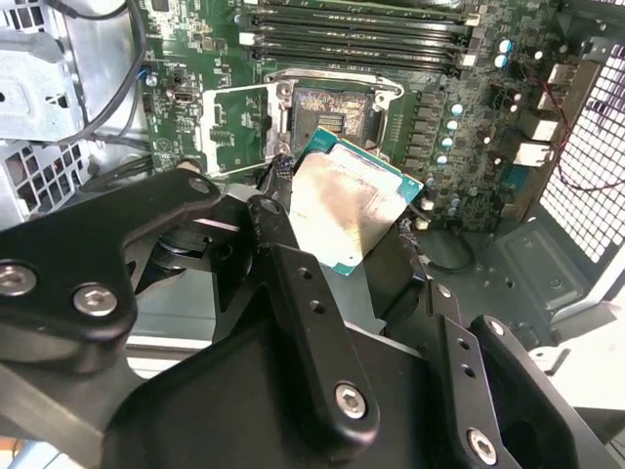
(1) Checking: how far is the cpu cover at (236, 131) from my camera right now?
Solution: 0.305m
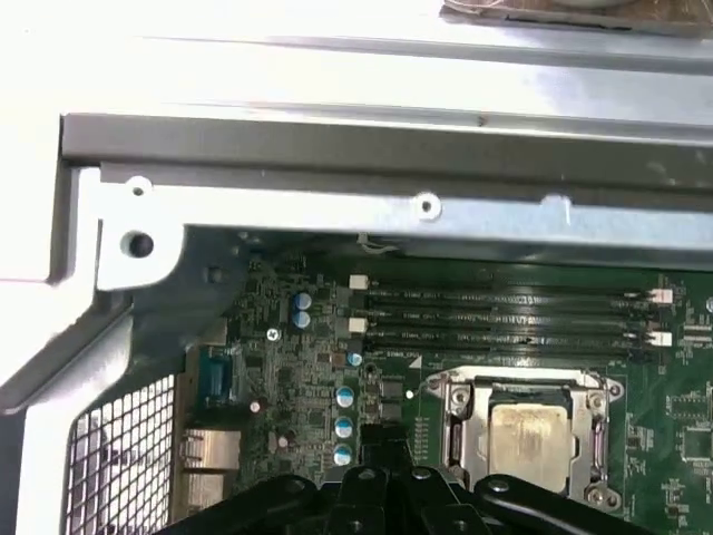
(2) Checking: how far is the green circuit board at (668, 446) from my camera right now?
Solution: 0.225m
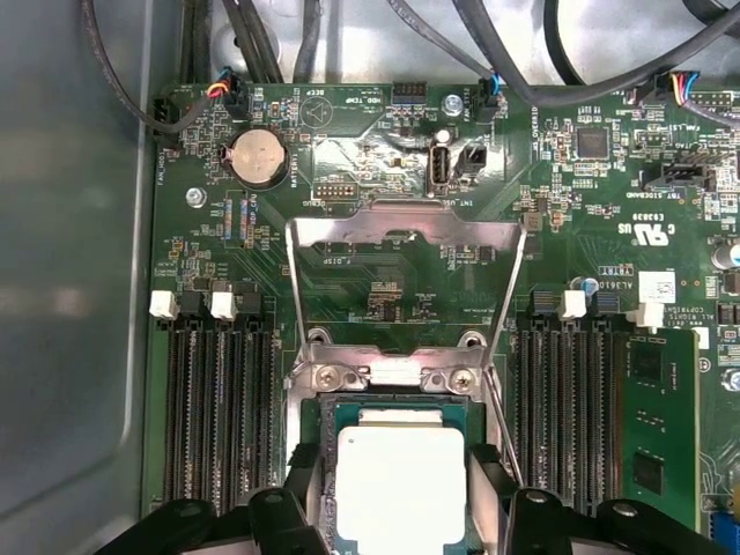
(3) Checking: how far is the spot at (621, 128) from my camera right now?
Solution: 0.168m
